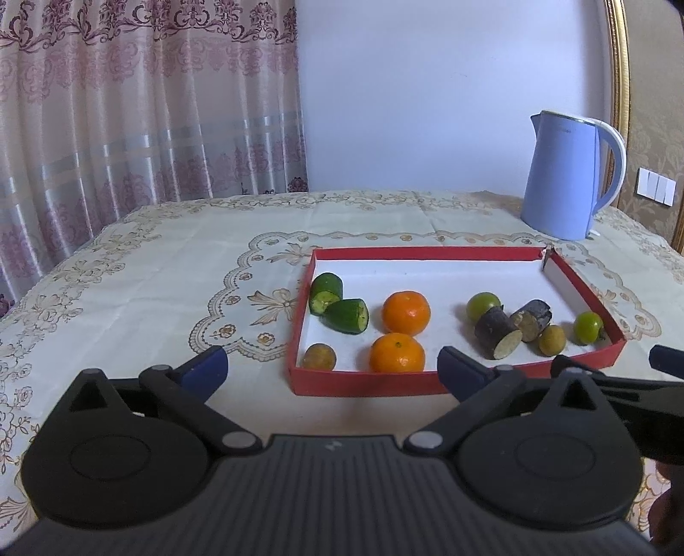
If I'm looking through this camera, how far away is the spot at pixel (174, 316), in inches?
Depth: 12.7 inches.
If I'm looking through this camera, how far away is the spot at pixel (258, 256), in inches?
Depth: 17.3 inches.
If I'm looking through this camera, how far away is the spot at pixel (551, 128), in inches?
Depth: 16.7 inches.
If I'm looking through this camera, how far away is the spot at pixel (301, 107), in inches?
Depth: 49.3 inches.
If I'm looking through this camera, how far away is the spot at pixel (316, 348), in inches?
Depth: 9.5 inches.
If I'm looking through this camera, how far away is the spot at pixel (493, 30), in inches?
Depth: 29.9 inches.
